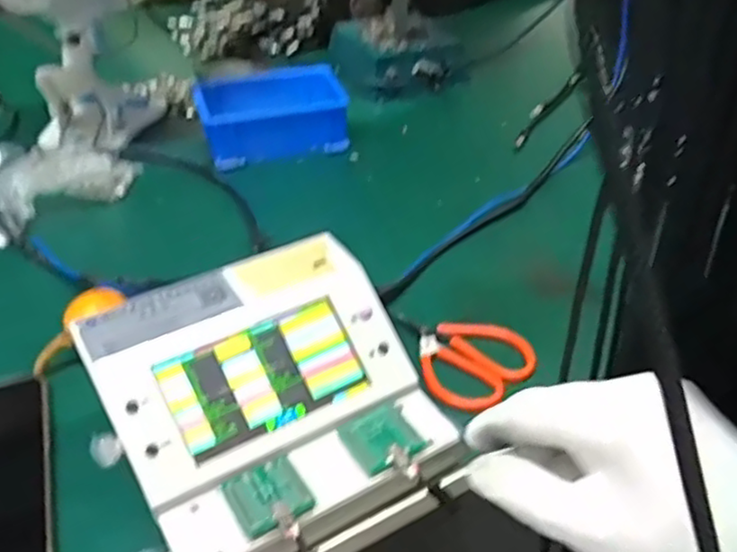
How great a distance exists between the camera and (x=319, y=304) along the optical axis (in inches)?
17.21

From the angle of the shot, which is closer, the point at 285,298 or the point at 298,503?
the point at 298,503

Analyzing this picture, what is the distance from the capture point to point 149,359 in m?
0.399

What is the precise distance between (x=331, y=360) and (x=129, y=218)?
0.358m

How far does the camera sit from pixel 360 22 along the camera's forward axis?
887 mm

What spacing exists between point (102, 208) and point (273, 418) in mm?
370

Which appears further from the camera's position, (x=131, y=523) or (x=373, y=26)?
(x=373, y=26)

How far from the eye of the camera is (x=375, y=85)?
834mm

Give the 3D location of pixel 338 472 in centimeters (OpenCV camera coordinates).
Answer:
(-1.7, 11.2, 38.7)

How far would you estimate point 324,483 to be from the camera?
38.1cm

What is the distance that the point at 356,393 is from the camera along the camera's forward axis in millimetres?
423

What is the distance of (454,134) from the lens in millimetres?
779

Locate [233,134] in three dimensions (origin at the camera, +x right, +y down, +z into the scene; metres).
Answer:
(-0.128, -0.135, 0.703)

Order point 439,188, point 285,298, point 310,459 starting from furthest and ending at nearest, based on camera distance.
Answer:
point 439,188
point 285,298
point 310,459

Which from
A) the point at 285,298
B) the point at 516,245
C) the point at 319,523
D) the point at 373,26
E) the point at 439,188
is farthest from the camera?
the point at 373,26

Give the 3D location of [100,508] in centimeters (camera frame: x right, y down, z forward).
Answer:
(-15.7, 13.8, 41.4)

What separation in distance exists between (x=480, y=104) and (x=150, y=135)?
1.216 ft

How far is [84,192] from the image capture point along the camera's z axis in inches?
26.48

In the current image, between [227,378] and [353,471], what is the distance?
0.091 metres

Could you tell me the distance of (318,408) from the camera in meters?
0.415

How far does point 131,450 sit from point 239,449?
56 mm

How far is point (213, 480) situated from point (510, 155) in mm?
469

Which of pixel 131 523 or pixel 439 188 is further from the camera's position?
pixel 439 188
